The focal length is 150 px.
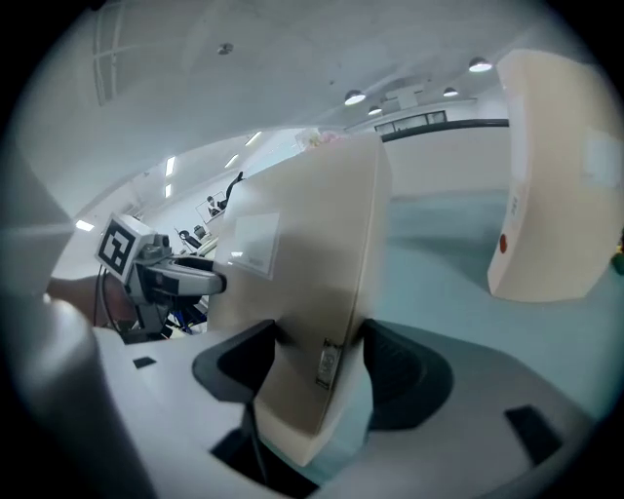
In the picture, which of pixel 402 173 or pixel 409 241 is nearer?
pixel 409 241

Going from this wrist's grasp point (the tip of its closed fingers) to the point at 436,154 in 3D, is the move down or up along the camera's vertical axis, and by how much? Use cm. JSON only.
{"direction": "up", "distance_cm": 39.2}

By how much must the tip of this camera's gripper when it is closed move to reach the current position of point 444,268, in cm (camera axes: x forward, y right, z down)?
(13.8, 26.3, -0.7)

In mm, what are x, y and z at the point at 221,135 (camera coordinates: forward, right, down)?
(1947, -1718, -1953)

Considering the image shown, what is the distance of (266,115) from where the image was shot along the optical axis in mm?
2412

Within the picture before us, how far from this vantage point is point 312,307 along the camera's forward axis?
3.49 inches

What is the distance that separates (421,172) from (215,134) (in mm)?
3051

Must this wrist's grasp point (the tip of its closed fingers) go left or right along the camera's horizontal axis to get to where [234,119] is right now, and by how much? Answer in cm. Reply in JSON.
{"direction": "left", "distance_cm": 153.2}

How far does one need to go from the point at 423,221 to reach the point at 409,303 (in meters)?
0.282

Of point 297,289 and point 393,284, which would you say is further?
point 393,284

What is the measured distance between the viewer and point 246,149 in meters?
5.174

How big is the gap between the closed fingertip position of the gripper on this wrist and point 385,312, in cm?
18.9

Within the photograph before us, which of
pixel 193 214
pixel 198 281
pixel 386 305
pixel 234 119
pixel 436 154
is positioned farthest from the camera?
pixel 193 214

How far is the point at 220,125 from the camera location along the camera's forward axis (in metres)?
1.822

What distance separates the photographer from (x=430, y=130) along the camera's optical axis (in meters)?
0.364

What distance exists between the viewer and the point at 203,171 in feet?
14.786

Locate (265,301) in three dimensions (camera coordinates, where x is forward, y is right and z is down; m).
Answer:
(0.107, -0.042, 0.044)

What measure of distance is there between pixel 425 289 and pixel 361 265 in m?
0.244

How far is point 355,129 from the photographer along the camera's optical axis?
18.729ft

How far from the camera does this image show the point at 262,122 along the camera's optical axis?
8.021 ft

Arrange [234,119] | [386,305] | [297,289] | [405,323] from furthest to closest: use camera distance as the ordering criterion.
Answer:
[234,119] → [386,305] → [405,323] → [297,289]

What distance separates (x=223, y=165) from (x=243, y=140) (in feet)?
4.753

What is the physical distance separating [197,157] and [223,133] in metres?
3.127

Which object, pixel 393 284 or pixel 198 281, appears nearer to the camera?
pixel 198 281

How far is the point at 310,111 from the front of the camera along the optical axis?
330.6 cm

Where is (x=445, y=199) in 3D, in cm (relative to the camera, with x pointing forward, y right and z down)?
(42.5, 46.1, -17.1)

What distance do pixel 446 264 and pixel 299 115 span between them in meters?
4.576
